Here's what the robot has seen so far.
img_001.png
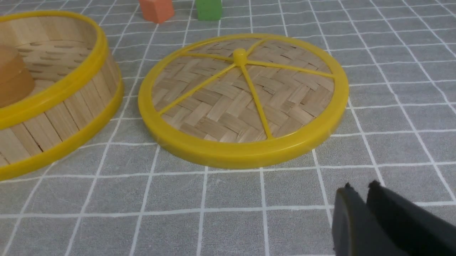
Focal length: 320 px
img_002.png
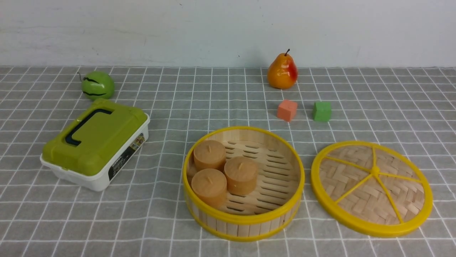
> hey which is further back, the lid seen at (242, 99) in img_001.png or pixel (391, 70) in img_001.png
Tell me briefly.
I think pixel (391, 70) in img_001.png.
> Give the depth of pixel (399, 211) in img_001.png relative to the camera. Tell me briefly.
I'd estimate 9.2 cm.
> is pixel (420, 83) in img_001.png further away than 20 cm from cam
yes
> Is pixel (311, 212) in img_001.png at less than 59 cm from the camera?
yes
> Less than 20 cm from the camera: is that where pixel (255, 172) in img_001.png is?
no
